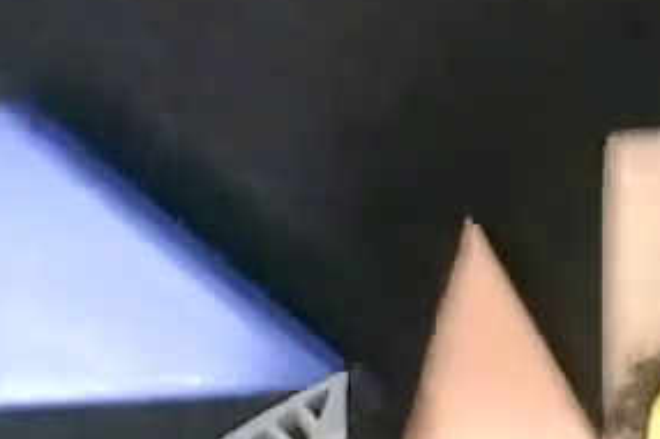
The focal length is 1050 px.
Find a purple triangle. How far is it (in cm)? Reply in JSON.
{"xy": [47, 285], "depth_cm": 11.5}
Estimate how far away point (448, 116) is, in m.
0.112
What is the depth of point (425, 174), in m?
0.115
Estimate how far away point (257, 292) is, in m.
0.120
